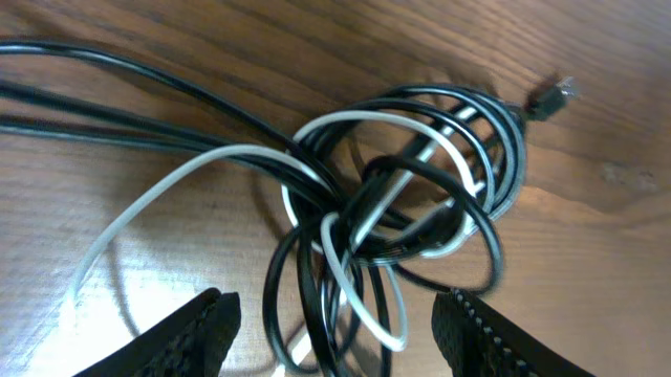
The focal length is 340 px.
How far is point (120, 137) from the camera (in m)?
0.120
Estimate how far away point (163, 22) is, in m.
0.122
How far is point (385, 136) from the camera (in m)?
0.166
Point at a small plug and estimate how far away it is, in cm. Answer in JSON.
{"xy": [548, 98], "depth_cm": 20.4}
